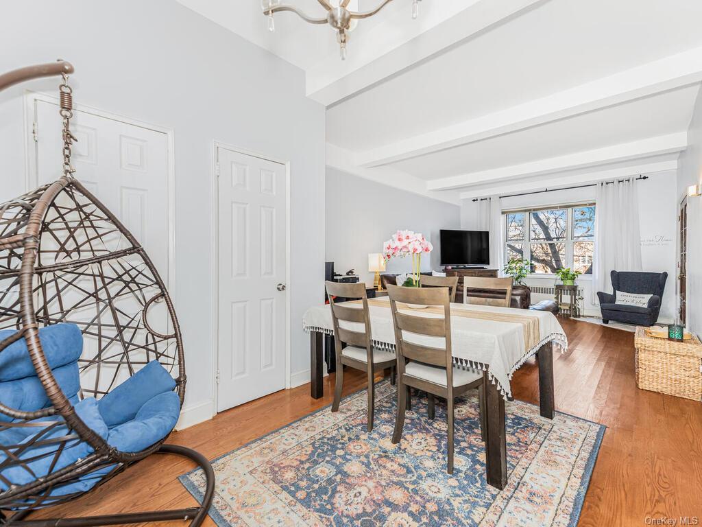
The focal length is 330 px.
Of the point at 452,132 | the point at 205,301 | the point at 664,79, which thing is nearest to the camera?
the point at 205,301

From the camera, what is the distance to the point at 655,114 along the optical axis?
384 centimetres

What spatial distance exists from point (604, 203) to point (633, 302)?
6.49 ft

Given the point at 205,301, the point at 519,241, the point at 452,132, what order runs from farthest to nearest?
the point at 519,241 → the point at 452,132 → the point at 205,301

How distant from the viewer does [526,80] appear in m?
3.14

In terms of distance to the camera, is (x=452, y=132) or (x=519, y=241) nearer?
(x=452, y=132)

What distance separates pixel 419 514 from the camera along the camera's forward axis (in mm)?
1473

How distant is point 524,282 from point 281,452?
708 cm

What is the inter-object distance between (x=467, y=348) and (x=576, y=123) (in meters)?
3.82

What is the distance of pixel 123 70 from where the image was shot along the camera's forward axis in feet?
6.64

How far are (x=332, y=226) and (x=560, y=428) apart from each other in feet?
11.7

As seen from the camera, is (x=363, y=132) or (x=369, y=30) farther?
(x=363, y=132)

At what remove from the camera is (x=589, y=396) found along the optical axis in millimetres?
2717

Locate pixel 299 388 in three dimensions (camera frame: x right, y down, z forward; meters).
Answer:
(-0.46, 1.11, 2.95)

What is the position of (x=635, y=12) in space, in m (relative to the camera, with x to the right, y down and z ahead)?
(1.96, -1.73, 2.29)

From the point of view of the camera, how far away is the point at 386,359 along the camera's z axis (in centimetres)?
226

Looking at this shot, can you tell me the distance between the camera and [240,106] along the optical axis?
2600 millimetres

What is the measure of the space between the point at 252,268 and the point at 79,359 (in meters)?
1.24

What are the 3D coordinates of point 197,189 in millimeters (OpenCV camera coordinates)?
(-1080, -524, 2350)

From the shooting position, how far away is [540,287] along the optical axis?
7.32 m

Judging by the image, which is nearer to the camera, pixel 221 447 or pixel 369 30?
pixel 221 447

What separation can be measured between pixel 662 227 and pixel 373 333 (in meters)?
6.46

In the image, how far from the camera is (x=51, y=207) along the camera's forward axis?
5.91 ft
